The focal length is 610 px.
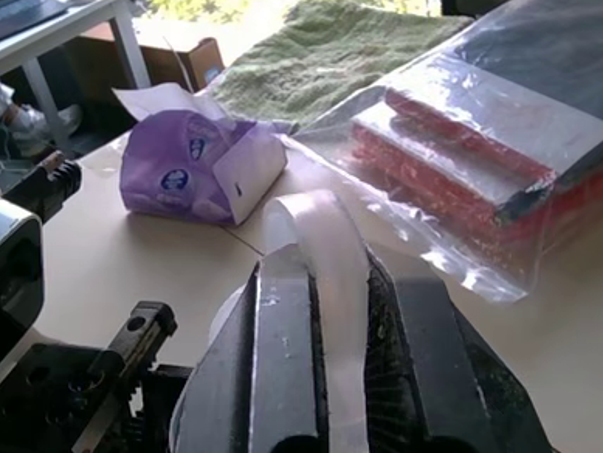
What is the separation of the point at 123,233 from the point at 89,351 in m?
0.370

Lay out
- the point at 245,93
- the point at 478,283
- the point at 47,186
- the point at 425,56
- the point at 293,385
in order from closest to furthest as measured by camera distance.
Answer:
the point at 293,385, the point at 47,186, the point at 478,283, the point at 425,56, the point at 245,93

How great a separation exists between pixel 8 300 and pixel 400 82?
15.83 inches

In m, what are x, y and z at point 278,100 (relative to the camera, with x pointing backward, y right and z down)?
(-0.644, -0.025, -0.131)

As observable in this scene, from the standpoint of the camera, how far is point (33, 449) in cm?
14.2

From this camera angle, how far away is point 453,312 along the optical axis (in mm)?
77

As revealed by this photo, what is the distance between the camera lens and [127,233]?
523 mm

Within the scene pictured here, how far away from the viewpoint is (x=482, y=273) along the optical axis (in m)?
0.381

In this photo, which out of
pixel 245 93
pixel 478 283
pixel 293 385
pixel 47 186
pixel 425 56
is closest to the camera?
pixel 293 385

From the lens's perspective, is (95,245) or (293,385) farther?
(95,245)

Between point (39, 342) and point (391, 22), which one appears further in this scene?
point (391, 22)

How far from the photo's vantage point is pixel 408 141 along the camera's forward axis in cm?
46.1

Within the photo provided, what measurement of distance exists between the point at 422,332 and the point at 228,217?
0.421 meters

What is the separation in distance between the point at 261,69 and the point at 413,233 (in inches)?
14.10

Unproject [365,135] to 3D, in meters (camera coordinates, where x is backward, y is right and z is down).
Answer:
(-0.498, 0.050, -0.072)

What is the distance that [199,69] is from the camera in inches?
58.08

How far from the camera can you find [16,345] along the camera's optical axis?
149 mm

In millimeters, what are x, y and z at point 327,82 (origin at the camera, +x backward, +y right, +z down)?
(-621, 25, -142)

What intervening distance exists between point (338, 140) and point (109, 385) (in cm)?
38.8

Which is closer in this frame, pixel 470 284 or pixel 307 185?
pixel 470 284

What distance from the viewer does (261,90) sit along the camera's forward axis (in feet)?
2.194

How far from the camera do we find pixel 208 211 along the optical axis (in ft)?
1.614
